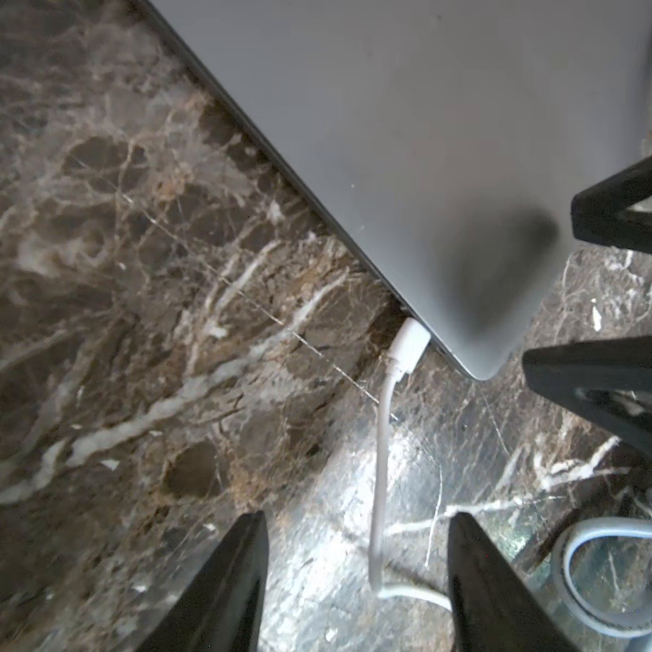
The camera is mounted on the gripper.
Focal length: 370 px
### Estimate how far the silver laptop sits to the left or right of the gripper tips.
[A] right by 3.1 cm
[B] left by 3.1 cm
A

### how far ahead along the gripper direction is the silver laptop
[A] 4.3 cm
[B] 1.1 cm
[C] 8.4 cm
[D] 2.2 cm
C

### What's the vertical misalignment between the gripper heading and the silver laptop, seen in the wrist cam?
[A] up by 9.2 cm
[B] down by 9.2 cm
A

